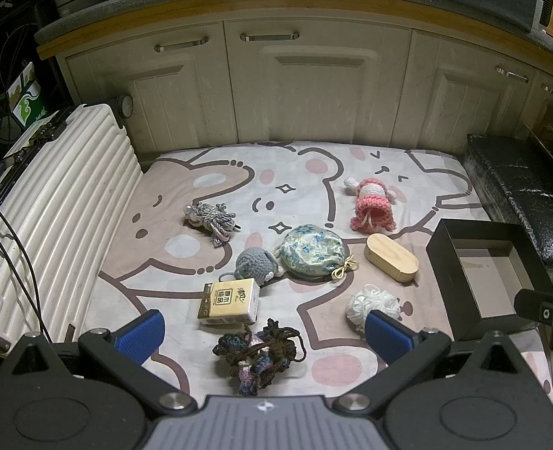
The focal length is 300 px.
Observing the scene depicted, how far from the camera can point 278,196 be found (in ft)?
1.704

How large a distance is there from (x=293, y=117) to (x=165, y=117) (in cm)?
28.1

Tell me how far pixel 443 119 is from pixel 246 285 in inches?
22.05

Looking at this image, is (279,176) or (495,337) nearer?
(495,337)

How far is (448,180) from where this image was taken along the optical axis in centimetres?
56.6

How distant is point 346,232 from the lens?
1.576 ft

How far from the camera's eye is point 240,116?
60.8 cm

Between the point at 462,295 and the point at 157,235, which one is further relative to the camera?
the point at 157,235

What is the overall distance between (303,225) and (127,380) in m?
0.433

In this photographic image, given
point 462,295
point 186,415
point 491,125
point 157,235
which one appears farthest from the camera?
point 491,125

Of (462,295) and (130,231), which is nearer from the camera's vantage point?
(462,295)

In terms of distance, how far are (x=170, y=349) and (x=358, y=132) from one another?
0.570m

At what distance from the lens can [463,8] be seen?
35.0cm

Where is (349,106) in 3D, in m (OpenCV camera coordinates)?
(0.159, -0.253, 0.591)

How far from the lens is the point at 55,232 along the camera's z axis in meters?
0.340

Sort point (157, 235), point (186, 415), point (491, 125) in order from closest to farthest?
1. point (186, 415)
2. point (157, 235)
3. point (491, 125)

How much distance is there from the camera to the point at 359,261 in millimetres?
446

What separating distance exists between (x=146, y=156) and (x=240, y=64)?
319mm

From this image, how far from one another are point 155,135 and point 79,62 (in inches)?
10.04

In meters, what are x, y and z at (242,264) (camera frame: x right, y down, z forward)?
(-0.046, 0.053, 0.399)

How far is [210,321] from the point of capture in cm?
36.0

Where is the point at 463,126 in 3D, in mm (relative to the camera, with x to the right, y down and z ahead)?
(445, -232, 578)

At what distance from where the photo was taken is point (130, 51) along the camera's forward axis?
464 mm
